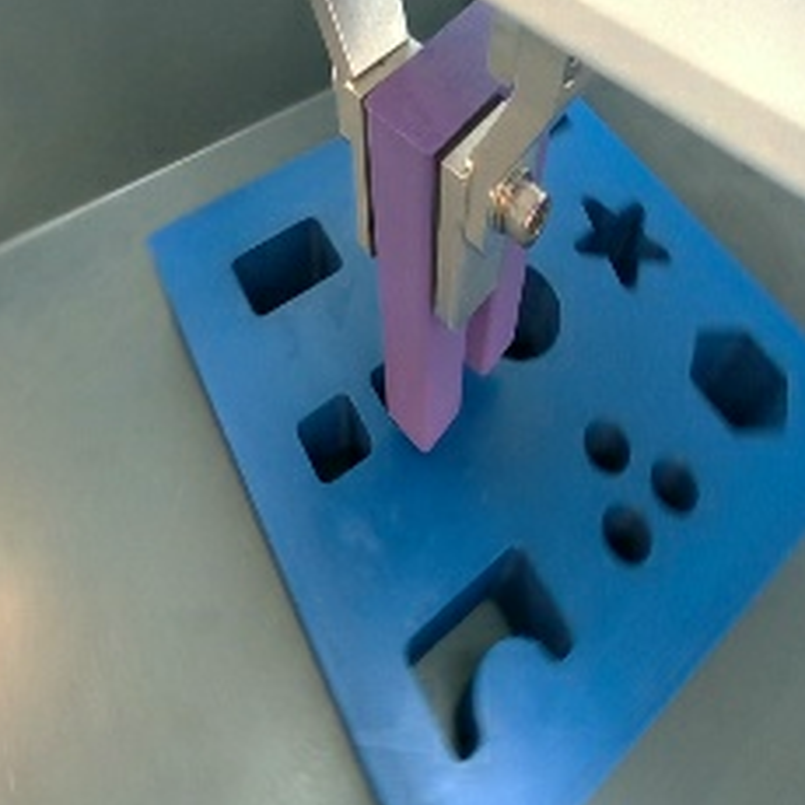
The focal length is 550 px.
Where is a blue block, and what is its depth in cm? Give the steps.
Position in the image: (659, 439)
Opposite edges: (275, 553), (797, 329)
Size in the image = sqrt((797 - 275)**2 + (553 - 329)**2) = 568 px
Real size ~ 23.4 cm
Distance = focal length * real size / size in the image = 550 * 23.4 / 568 = 22.7 cm
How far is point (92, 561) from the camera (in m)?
0.231
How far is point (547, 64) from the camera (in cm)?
9.2
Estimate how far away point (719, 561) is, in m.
0.195
